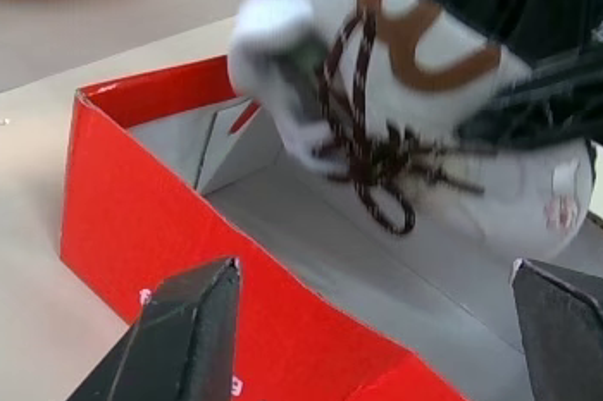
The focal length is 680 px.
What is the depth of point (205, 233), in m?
0.21
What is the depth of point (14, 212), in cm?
27.4
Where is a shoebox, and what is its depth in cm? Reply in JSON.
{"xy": [381, 384], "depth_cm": 19.4}
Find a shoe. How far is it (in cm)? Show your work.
Position in the image: (366, 74)
Endpoints: (354, 190), (475, 33)
Apparent size = sqrt((475 - 354)**2 + (190 - 33)**2) = 198 px
Physical size ~ 8.2 cm
Depth = focal length * physical size / apparent size = 680 * 8.2 / 198 = 28.2 cm
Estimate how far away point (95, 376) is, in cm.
7.0
